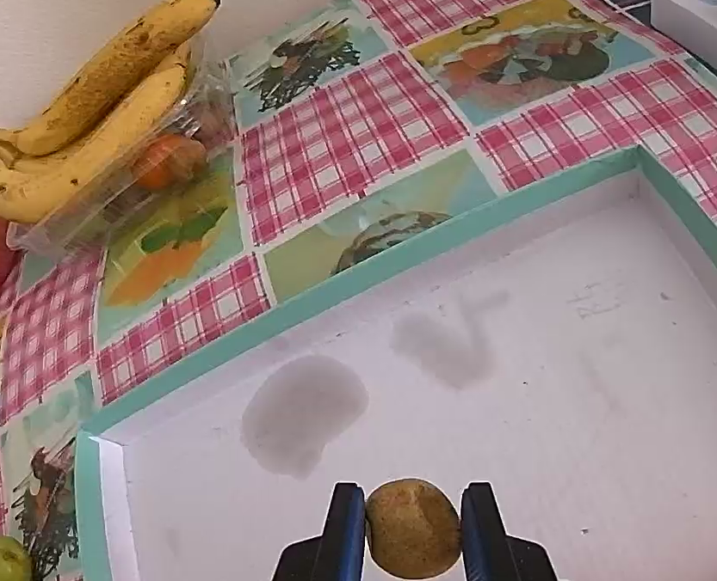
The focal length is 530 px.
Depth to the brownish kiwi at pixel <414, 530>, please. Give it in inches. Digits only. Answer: 4.2
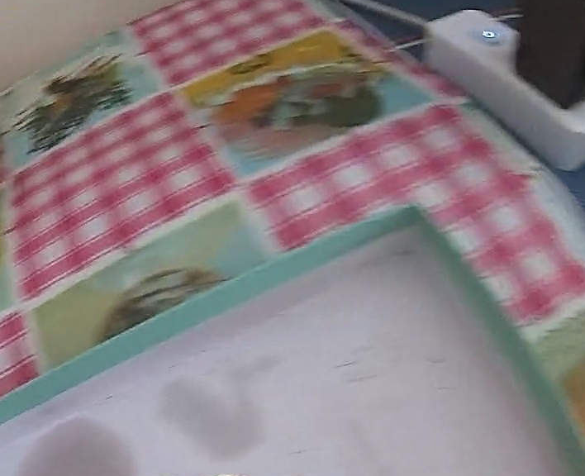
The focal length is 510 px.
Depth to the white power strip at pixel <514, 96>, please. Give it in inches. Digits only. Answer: 9.6
